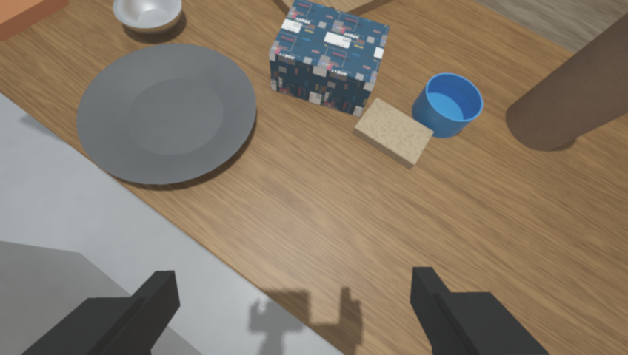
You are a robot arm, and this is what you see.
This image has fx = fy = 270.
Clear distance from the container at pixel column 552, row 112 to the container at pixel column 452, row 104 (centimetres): 6.4 cm
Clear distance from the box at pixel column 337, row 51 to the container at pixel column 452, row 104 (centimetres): 6.5 cm
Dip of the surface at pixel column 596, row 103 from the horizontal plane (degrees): 90°
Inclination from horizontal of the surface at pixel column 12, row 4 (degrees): 0°
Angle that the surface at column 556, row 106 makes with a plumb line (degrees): 1°
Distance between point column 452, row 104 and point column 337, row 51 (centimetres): 18.3 cm
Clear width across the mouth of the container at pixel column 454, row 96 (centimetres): 6.9 cm
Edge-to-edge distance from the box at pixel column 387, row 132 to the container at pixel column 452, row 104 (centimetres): 0.4 cm
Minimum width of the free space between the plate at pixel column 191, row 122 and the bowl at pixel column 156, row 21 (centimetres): 2.4 cm
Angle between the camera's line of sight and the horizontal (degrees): 68°
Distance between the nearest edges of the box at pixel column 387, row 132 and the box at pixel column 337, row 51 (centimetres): 0.4 cm
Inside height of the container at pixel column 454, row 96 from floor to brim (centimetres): 3.6 cm
